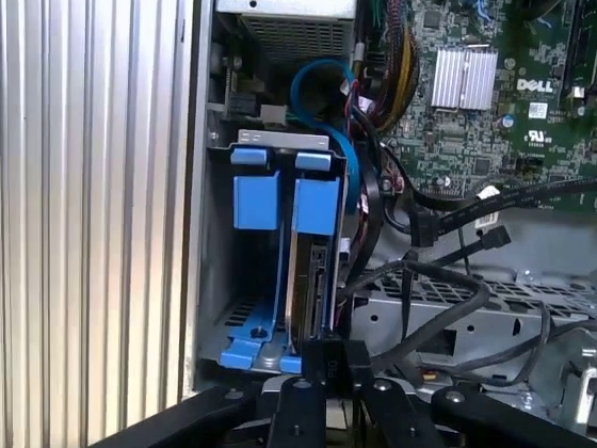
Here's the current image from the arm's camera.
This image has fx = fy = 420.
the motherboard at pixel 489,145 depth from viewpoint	32.3 centimeters
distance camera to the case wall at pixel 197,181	19.5 centimeters
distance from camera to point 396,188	33.2 centimeters
